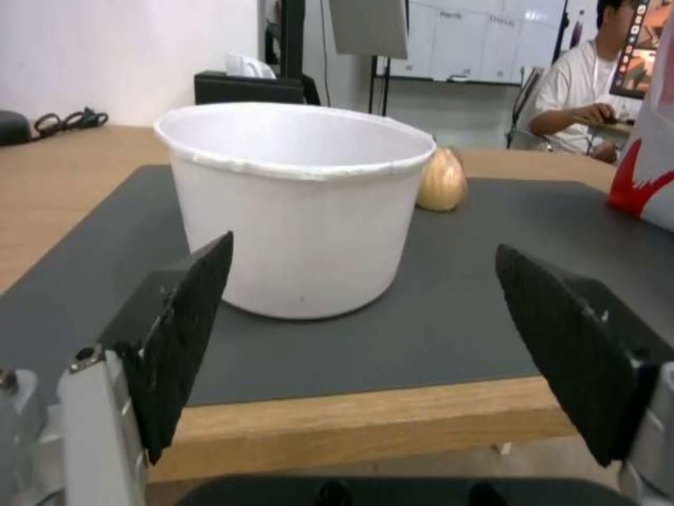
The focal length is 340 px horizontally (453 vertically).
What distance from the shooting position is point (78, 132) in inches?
26.00

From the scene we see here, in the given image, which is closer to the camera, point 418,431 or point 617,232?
point 418,431

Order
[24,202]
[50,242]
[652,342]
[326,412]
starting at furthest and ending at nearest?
[24,202], [50,242], [326,412], [652,342]

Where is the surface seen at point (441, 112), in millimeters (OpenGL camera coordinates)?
(974, 996, -3114)

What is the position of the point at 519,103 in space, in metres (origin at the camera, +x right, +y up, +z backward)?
(1.170, 0.730, -2.143)

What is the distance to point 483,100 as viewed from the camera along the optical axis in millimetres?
3127

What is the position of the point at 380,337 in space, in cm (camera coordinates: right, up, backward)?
(3.5, -4.7, -26.3)

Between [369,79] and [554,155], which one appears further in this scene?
[369,79]

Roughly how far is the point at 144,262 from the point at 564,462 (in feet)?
4.55

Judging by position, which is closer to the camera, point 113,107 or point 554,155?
point 113,107

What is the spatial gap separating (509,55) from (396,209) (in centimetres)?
326.0

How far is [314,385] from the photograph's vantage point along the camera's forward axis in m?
0.22

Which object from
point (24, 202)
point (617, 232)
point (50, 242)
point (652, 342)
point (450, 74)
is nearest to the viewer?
point (652, 342)

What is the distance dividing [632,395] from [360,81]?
3108 mm

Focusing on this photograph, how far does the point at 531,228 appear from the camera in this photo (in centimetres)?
46.1

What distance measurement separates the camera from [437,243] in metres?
0.40

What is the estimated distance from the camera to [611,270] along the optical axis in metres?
0.39

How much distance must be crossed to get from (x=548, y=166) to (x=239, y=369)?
81.4cm

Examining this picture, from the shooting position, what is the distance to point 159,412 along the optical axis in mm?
83

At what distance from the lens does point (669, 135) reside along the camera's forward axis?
0.46m

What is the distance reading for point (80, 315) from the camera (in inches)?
9.81

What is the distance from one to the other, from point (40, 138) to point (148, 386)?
73.1 cm

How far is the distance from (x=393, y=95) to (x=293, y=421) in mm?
3066
